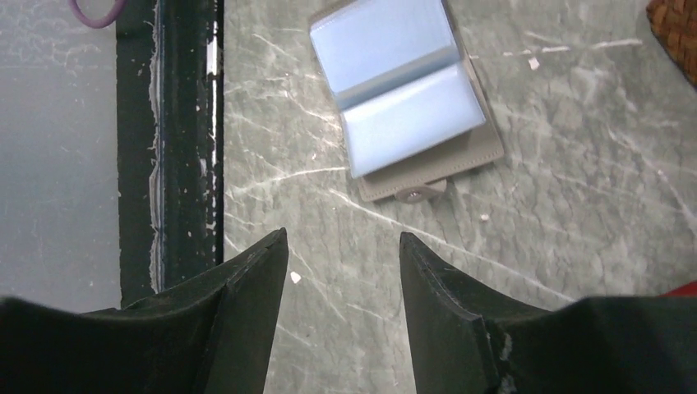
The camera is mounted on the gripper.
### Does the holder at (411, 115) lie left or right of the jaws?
Right

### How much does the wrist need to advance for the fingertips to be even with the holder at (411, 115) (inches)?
4.7 inches

